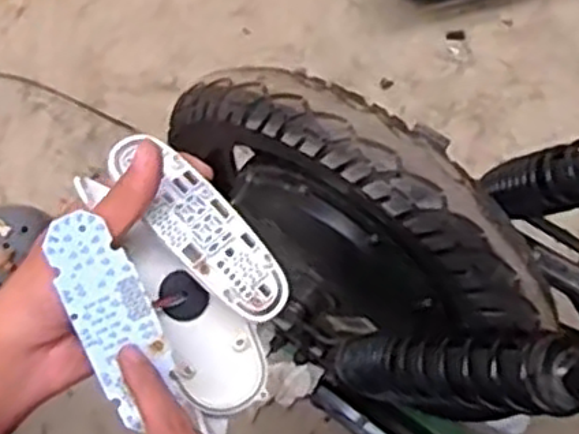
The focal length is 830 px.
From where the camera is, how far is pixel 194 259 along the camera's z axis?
411 mm

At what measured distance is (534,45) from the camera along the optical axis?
110.3cm

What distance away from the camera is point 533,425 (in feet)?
2.986

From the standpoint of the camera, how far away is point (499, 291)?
0.574 metres

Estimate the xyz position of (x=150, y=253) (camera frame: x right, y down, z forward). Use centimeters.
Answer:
(-7.2, 1.9, 42.7)

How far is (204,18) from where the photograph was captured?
41.67 inches

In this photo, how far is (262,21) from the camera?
1.068m

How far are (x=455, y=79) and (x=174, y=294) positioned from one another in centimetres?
72.1

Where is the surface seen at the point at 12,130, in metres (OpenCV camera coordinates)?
(-0.332, -0.104, 0.980)

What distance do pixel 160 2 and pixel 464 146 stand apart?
423 millimetres

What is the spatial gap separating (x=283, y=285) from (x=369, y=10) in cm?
73.2

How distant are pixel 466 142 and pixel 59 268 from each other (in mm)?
742

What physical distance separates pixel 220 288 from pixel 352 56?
0.698 m

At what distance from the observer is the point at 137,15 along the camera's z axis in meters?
1.044

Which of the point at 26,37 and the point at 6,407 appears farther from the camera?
the point at 26,37

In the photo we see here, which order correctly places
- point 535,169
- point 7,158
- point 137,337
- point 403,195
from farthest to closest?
point 7,158 > point 535,169 > point 403,195 > point 137,337

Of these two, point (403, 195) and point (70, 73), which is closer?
point (403, 195)

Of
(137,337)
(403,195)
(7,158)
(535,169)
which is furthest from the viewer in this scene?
(7,158)

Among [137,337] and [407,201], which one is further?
[407,201]

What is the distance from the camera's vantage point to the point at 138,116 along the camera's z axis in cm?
101.3

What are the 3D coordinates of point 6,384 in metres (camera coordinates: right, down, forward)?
(-0.138, 0.082, 0.396)

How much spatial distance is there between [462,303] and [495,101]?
53.4 cm

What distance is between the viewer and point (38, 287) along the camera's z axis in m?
0.398
